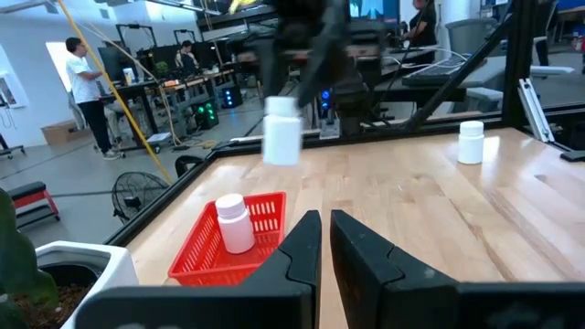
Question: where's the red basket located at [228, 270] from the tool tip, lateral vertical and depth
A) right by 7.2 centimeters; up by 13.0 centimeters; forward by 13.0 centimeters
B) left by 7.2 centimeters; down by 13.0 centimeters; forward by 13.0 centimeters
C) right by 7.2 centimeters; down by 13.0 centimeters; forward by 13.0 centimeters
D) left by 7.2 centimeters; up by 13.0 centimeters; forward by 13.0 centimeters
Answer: B) left by 7.2 centimeters; down by 13.0 centimeters; forward by 13.0 centimeters

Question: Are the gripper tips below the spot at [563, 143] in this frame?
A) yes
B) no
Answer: A) yes

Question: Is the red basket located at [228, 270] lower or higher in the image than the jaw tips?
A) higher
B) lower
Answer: B) lower

